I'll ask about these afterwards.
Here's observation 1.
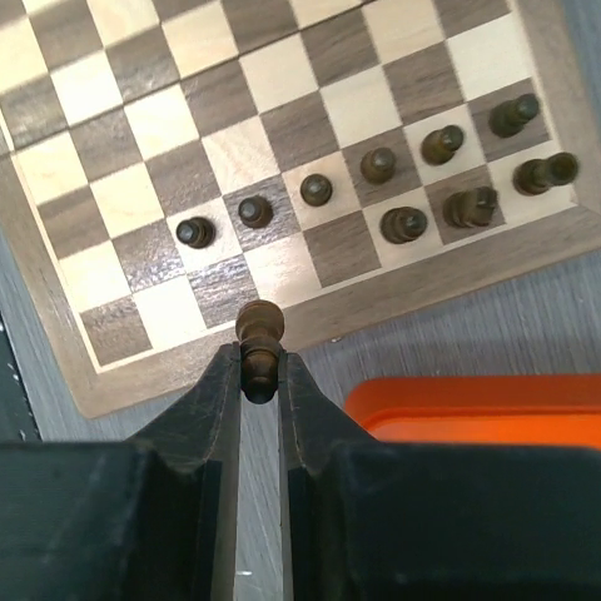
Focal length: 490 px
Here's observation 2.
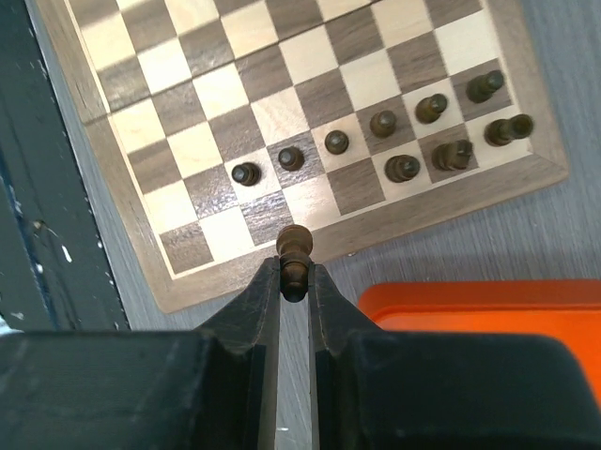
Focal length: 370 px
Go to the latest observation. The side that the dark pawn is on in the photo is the right.
